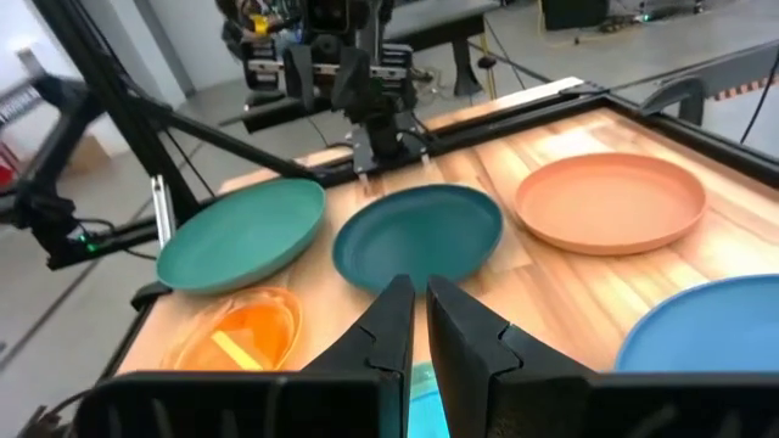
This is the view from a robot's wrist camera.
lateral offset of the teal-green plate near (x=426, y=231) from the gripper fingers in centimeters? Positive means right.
+3.6
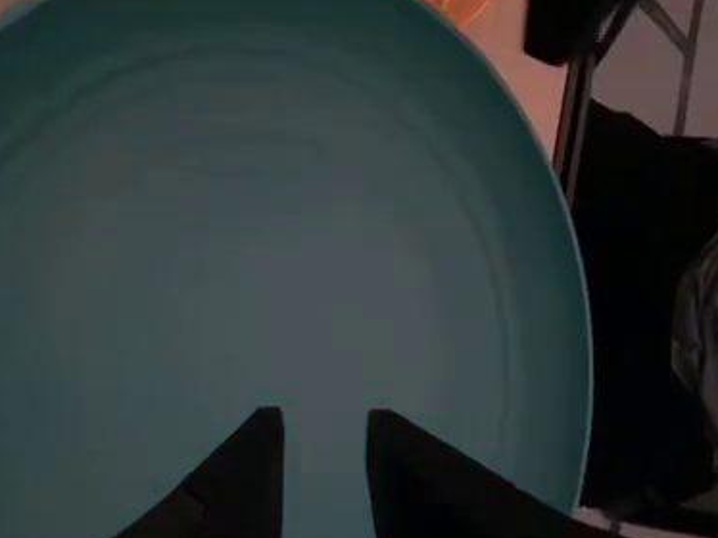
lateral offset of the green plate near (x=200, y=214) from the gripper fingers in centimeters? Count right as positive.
-3.2
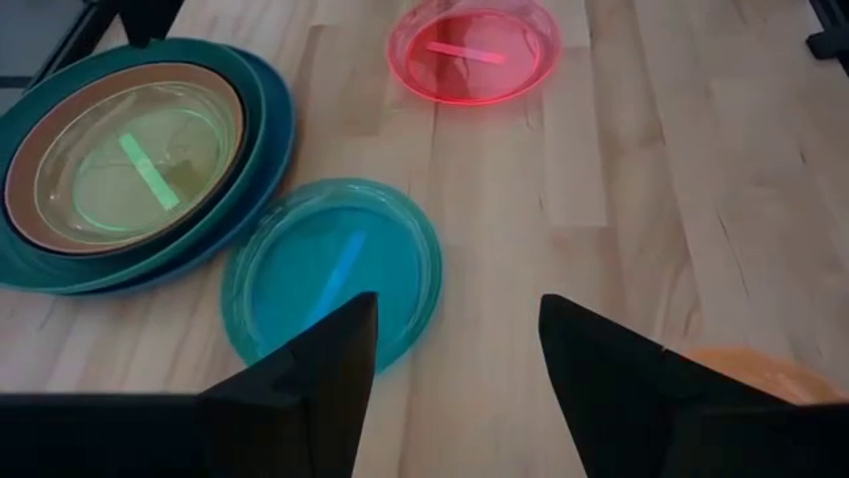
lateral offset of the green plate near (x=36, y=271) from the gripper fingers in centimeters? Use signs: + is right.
-28.7
